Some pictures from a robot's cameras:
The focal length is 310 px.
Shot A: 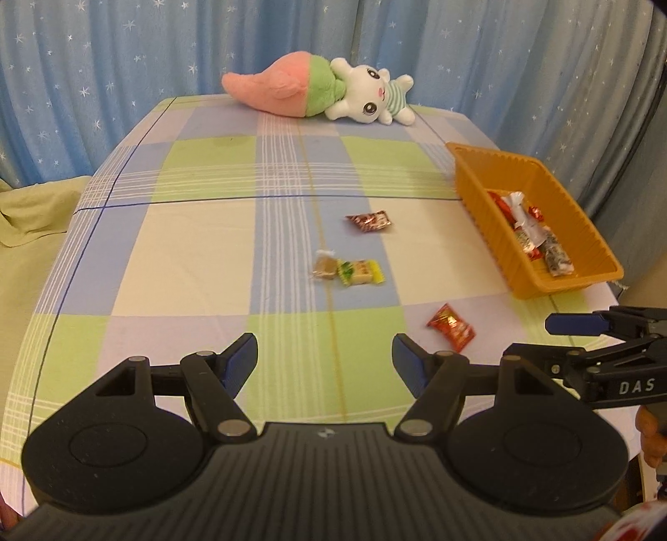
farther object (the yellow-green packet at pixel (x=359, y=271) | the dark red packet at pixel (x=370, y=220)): the dark red packet
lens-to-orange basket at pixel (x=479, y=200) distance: 366 millimetres
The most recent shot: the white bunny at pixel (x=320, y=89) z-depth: 494 millimetres
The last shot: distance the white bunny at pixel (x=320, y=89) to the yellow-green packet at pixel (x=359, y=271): 371 millimetres
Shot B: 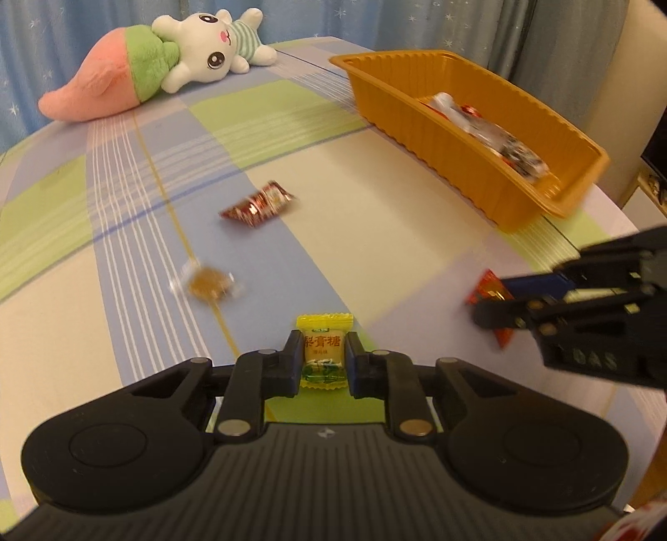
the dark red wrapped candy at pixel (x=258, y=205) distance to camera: 217 millimetres
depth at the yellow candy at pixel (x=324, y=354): 147 millimetres
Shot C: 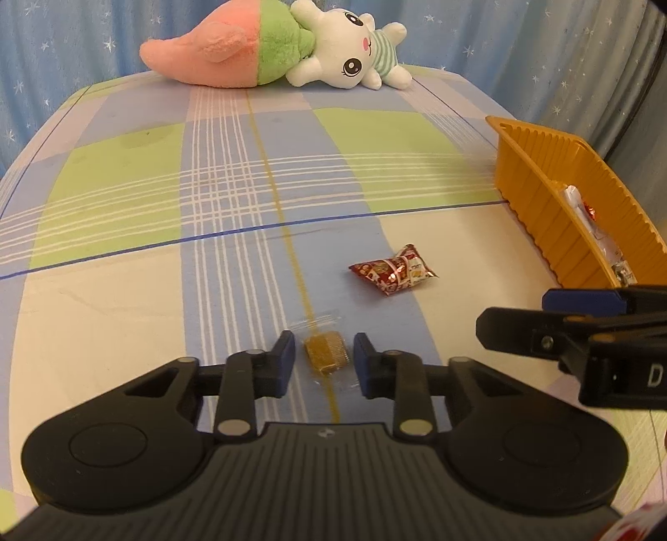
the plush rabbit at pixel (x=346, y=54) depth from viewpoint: 333 millimetres
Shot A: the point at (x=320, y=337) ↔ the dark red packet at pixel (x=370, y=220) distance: 156 millimetres
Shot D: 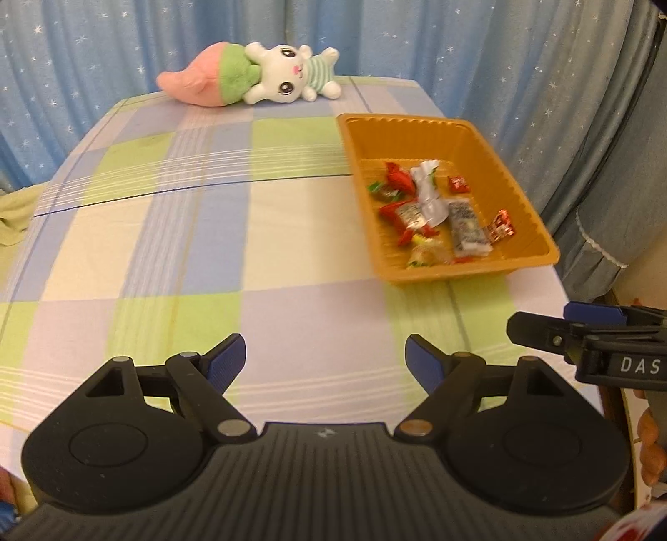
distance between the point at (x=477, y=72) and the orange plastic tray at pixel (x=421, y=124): 601 millimetres
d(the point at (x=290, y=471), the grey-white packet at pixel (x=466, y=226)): 351 millimetres
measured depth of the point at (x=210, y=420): 61 millimetres
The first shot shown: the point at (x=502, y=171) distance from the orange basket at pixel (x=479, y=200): 144 millimetres
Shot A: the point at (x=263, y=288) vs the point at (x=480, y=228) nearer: the point at (x=263, y=288)
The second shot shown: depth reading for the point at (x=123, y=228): 218 millimetres
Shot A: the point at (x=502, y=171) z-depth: 447 millimetres
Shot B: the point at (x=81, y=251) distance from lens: 201 millimetres
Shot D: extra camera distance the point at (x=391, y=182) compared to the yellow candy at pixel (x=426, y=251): 56 millimetres
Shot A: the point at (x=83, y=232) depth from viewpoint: 320 millimetres
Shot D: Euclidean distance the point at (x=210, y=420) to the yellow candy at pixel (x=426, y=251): 293 millimetres
